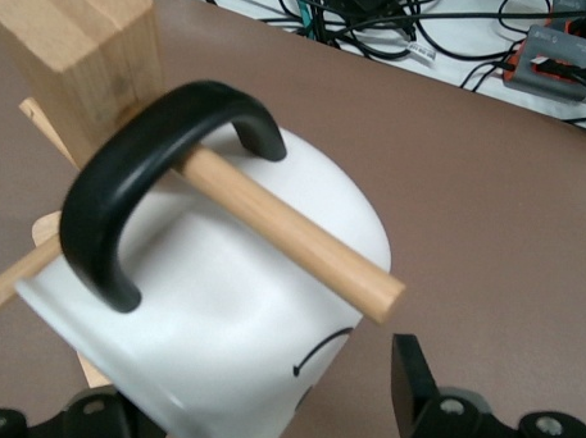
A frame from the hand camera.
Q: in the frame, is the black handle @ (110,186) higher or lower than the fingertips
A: higher
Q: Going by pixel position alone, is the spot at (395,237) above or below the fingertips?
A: above
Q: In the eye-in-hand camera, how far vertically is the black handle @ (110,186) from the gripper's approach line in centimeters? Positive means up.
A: 6.7
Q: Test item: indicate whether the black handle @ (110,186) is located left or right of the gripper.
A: left
